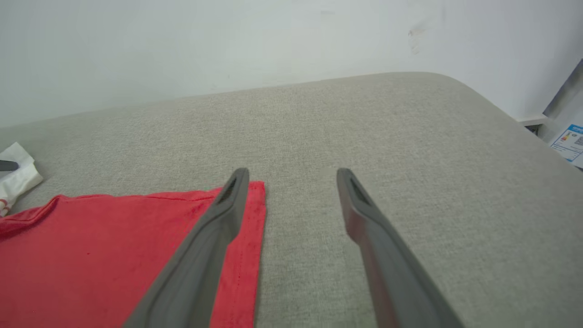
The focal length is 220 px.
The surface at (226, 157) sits 9.2in from the camera.
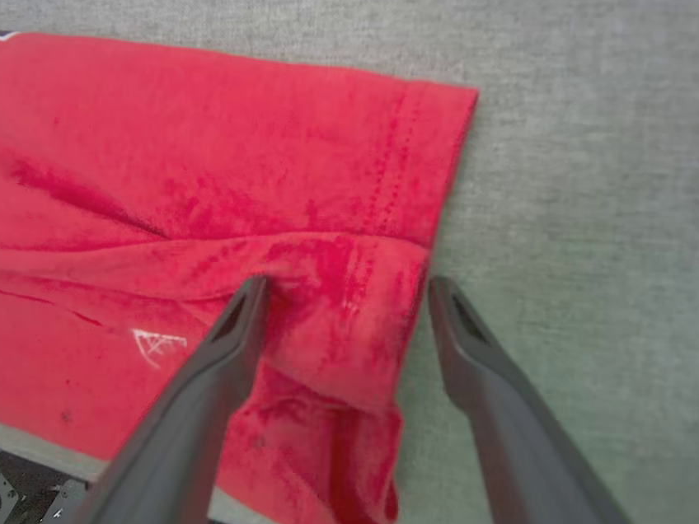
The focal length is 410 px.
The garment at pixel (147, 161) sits 4.8in from the camera.
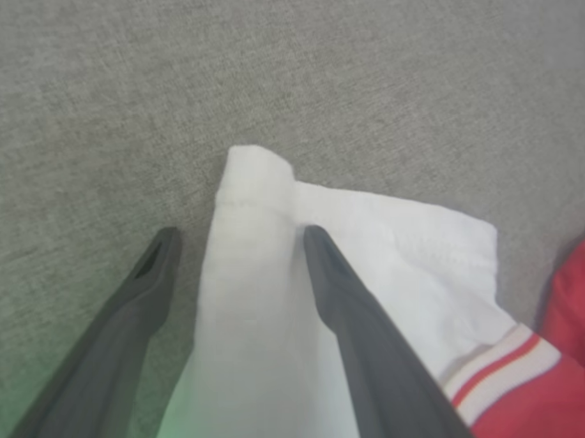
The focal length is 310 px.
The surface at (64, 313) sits 3.3in from the camera.
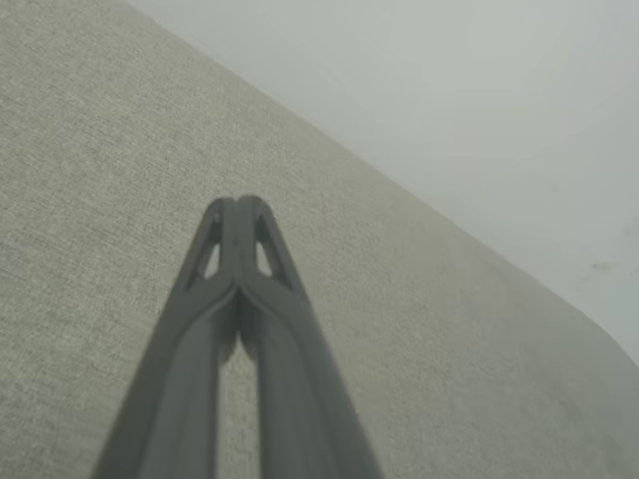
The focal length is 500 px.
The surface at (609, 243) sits 33.2in from the camera.
